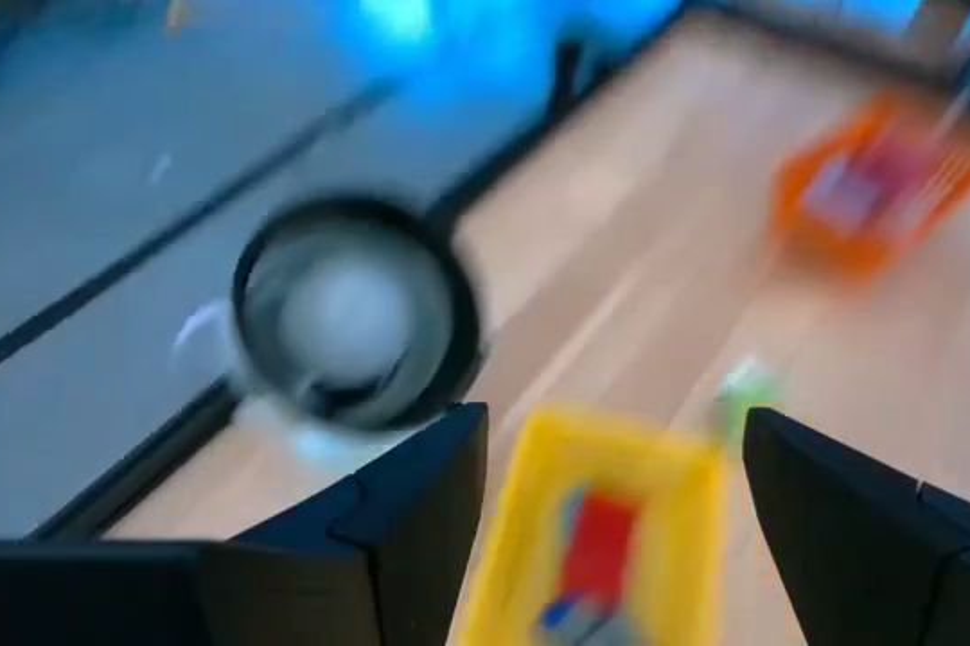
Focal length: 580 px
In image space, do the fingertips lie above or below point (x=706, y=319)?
Below
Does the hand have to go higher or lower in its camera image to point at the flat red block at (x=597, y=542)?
Down
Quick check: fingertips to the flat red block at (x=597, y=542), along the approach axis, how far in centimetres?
16.6cm
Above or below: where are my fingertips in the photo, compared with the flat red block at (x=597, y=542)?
Above
